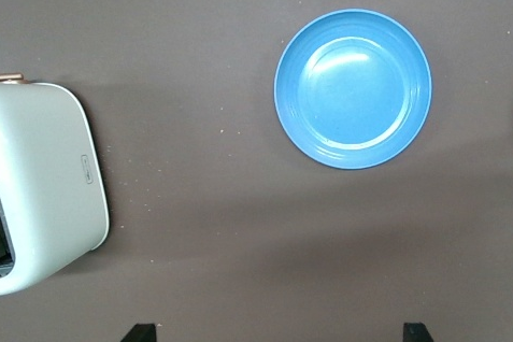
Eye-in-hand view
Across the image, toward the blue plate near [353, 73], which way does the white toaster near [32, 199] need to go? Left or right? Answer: right
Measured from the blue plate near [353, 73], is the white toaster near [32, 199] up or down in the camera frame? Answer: down
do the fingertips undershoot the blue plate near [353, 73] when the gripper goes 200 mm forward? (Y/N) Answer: Y
